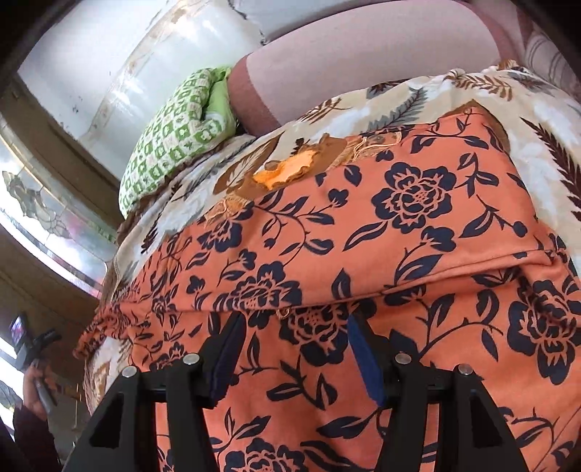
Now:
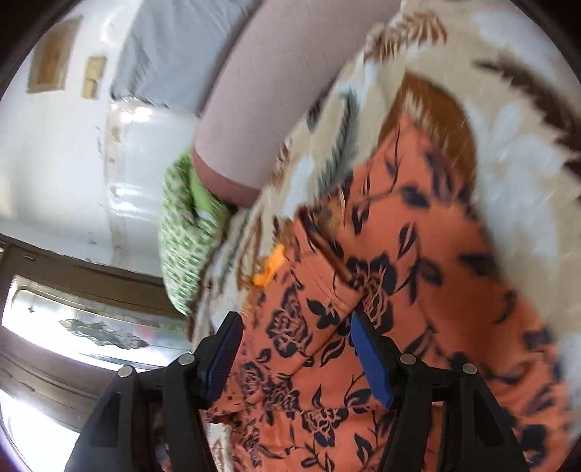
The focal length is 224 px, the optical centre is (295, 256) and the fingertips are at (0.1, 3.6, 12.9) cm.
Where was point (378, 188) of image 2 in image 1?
[446, 132]
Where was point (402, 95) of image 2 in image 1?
[467, 106]
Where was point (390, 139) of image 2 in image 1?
[462, 113]
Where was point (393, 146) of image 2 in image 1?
[465, 116]
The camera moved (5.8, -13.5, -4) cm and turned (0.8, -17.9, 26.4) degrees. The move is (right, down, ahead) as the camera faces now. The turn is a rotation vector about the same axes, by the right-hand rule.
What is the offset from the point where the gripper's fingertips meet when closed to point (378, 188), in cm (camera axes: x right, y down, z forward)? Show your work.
Match in image 1: (446, 132)
Lens distortion: too large to triangulate
Depth ≈ 15.5 cm
Right of the camera ≈ 6.3 cm
Down from the camera ≈ -5.1 cm
From the fingertips = (right, down, depth) - fingertips = (6.3, -5.1, 15.5) - (0.1, 3.6, 12.9) = (6.2, -8.7, 2.6) cm
Would closing now pinch that exact spot? no
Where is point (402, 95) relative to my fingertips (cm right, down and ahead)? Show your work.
Match in image 1: (467, 106)
Lens distortion: too large to triangulate
Depth ≈ 16.2 cm
Right of the camera ≈ 10.9 cm
Down from the camera ≈ -16.2 cm
From the fingertips = (right, down, depth) - fingertips = (10.9, -16.2, 16.2) - (0.1, 3.6, 12.9) = (10.8, -19.8, 3.3) cm
Would closing now pinch that exact spot? no
